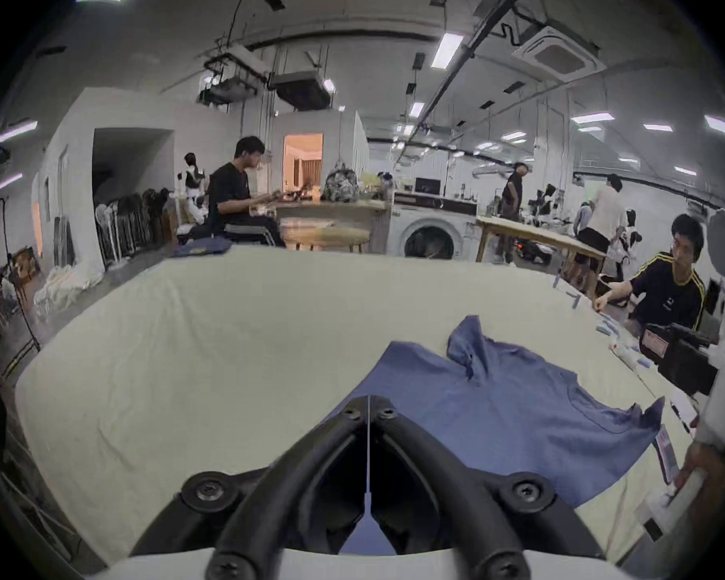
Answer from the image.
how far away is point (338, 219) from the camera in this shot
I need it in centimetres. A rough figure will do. 160 centimetres
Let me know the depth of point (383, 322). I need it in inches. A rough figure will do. 20 inches
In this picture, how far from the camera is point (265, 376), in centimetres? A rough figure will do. 34 centimetres
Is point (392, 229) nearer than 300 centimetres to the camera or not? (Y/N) Y
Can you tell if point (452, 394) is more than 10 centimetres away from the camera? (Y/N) Y
